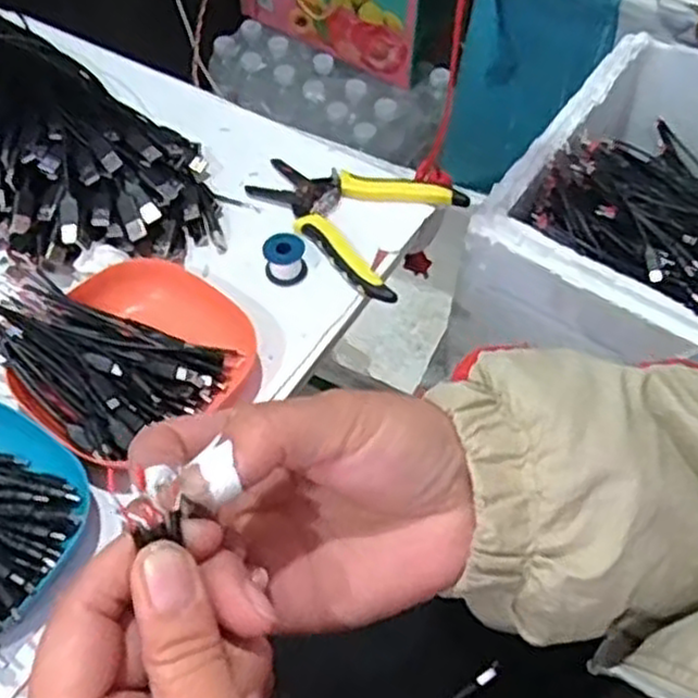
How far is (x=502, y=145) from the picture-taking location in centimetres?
97.2

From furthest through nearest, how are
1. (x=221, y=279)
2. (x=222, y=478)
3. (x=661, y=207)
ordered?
(x=661, y=207) > (x=221, y=279) > (x=222, y=478)

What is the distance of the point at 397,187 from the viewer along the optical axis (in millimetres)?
614

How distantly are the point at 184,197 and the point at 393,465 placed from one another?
1.283 ft

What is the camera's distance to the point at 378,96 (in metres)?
1.132

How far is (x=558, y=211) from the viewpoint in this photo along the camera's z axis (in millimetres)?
675

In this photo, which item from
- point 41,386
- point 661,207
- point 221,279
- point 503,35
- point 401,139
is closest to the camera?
point 41,386

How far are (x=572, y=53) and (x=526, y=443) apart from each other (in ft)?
2.288

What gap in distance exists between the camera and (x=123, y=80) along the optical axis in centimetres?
70.0

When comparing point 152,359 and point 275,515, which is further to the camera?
point 152,359

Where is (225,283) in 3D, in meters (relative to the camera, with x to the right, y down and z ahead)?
(-0.090, -0.048, 0.580)

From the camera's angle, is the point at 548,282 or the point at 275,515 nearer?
the point at 275,515

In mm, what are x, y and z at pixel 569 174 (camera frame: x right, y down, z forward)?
(187, -148, 672)

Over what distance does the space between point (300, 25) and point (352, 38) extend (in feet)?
0.303

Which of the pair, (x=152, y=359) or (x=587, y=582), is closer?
(x=587, y=582)

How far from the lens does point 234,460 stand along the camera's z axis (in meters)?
0.236

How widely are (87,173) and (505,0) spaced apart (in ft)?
1.686

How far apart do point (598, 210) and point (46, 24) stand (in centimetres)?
55.4

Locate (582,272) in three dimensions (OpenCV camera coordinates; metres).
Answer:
(0.179, -0.059, 0.613)

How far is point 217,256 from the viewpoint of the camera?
23.29 inches

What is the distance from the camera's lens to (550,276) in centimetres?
62.4

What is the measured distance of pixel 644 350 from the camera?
2.052 ft

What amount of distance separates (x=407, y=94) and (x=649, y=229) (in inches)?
23.70
